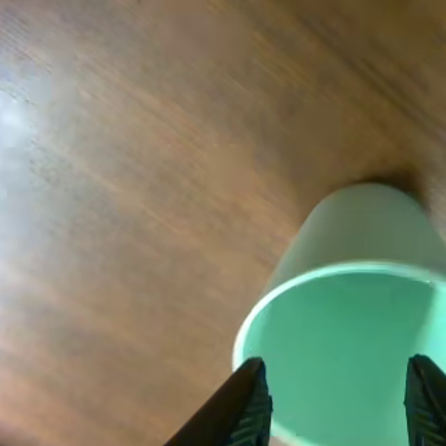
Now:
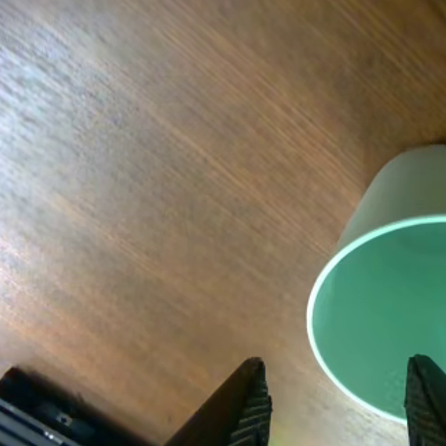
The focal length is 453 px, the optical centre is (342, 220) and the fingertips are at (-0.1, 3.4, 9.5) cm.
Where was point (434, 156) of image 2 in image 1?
[361, 195]
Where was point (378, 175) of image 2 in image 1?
[311, 214]
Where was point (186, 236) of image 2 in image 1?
[129, 287]
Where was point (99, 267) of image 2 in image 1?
[42, 324]
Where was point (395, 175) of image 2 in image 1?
[326, 216]
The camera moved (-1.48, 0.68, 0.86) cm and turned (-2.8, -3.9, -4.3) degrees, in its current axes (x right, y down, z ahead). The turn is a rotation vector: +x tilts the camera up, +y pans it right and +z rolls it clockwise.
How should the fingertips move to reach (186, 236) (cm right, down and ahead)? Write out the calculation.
In image 1: (129, 287)
Lens distortion: small
With the camera's turn undone = (129, 287) rotated by (2.8, 3.9, 4.3) degrees = (163, 248)
Disparity in x = 163 - 186 = -23 px
Pixels from centre = 163 - 342 = -179 px
Depth = (focal length · move right - pixels from centre · move ahead) / disparity = (453 · (-1.48) - (-179) · 0.86) / (-23) = (-670.44 - (-153.94)) / (-23) = -516.5 / (-23) = 22.5 cm
Right of the camera = (x - centre x) · depth / focal length = (186 - 342) · 22.5 / 453 = -7.7 cm
Down from the camera = (y - centre y) · depth / focal length = (236 - 220) · 22.5 / 453 = 0.8 cm
Offset = (right, down, depth) - fingertips = (-7.7, 0.8, 22.5) - (-0.1, 3.4, 9.5) = (-7.6, -2.6, 13.0) cm
Is that point where the fingertips would close? no
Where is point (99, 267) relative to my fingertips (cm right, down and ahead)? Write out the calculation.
In image 1: (42, 324)
Lens distortion: small
With the camera's turn undone = (42, 324) rotated by (2.8, 3.9, 4.3) degrees = (81, 277)
Disparity in x = 81 - 99 = -18 px
Pixels from centre = 81 - 342 = -261 px
Depth = (focal length · move right - pixels from centre · move ahead) / disparity = (453 · (-1.48) - (-261) · 0.86) / (-18) = (-670.44 - (-224.46)) / (-18) = -445.98 / (-18) = 24.8 cm
Right of the camera = (x - centre x) · depth / focal length = (99 - 342) · 24.8 / 453 = -13.3 cm
Down from the camera = (y - centre y) · depth / focal length = (267 - 220) · 24.8 / 453 = 2.6 cm
Offset = (right, down, depth) - fingertips = (-13.3, 2.6, 24.8) - (-0.1, 3.4, 9.5) = (-13.2, -0.8, 15.3) cm
Is that point where the fingertips would close? no
